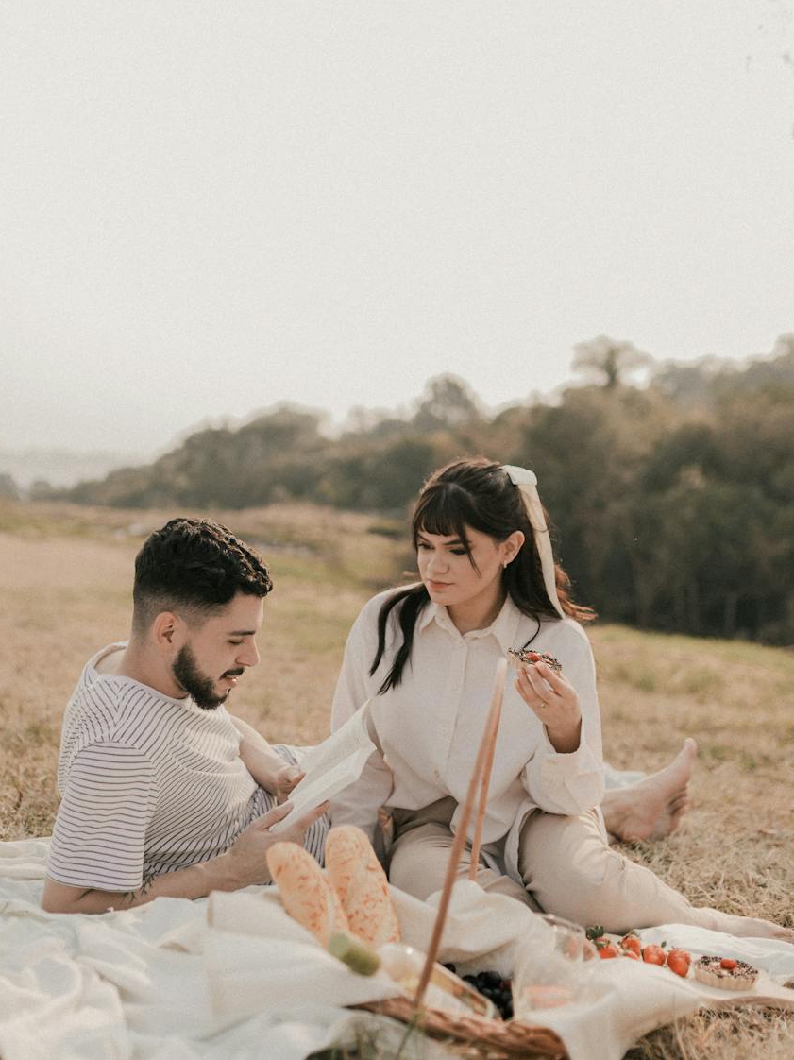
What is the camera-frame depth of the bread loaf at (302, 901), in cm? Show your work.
Edge pixels: (276, 843), (328, 947)
Physical span parallel to the image plane ≈ 31.9 cm
Apparent span = √((328 - 276)² + (947 - 843)²) = 116 px
Focal length ≈ 1130 px
Distance from the camera = focal length × physical span / apparent span = 1130 × 31.9 / 116 = 310.8 cm
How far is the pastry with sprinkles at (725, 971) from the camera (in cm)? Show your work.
Edge pixels: (694, 968), (757, 978)
Physical span parallel to the image plane ≈ 20.2 cm
Apparent span = √((757 - 694)² + (978 - 968)²) = 64 px
Distance from the camera = focal length × physical span / apparent span = 1130 × 20.2 / 64 = 356.7 cm
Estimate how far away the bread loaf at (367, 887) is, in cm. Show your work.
Edge pixels: (335, 828), (385, 944)
Physical span parallel to the image plane ≈ 36.7 cm
Apparent span = √((385 - 335)² + (944 - 828)²) = 126 px
Distance from the camera = focal length × physical span / apparent span = 1130 × 36.7 / 126 = 329.1 cm
